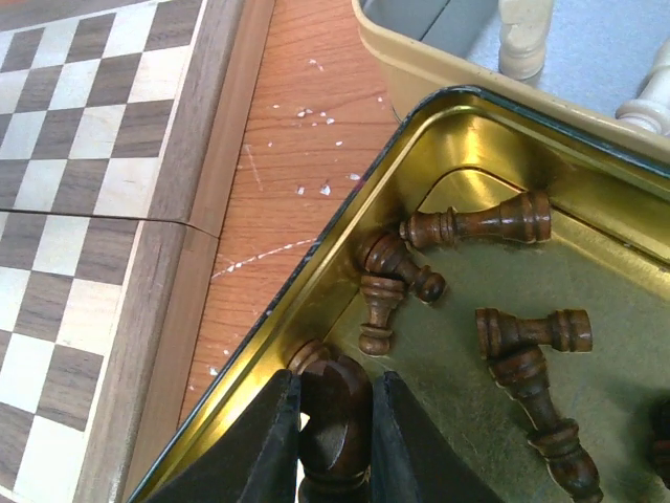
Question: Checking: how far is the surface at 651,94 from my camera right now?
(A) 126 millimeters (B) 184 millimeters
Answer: (A) 126 millimeters

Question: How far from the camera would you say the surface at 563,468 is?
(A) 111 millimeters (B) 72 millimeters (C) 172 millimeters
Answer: (A) 111 millimeters

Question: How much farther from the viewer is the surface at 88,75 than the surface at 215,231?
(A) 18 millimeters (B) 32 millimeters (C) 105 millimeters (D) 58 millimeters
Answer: (B) 32 millimeters

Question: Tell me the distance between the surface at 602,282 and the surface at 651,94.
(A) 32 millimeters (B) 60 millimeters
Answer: (B) 60 millimeters

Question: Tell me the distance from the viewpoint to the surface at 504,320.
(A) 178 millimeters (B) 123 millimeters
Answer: (B) 123 millimeters

